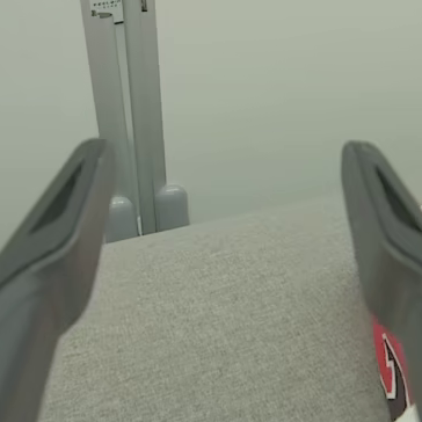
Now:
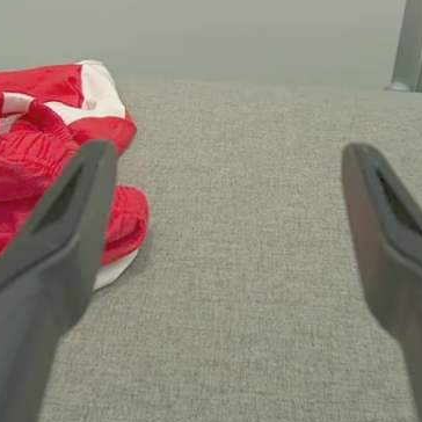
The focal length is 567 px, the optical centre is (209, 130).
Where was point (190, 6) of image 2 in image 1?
out of view
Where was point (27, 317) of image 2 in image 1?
on the gripper
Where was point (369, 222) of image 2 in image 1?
on the gripper
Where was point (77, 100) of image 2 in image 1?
out of view
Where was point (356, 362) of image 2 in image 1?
out of view
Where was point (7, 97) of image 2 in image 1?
out of view
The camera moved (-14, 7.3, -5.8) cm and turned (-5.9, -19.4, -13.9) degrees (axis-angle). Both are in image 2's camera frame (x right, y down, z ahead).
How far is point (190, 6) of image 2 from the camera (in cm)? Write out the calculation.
In image 1: out of view, so can't triangulate
Depth ≈ 73.3 cm
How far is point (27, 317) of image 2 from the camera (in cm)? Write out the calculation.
In image 1: it moves with the camera, so can't triangulate
Depth ≈ 7.2 cm
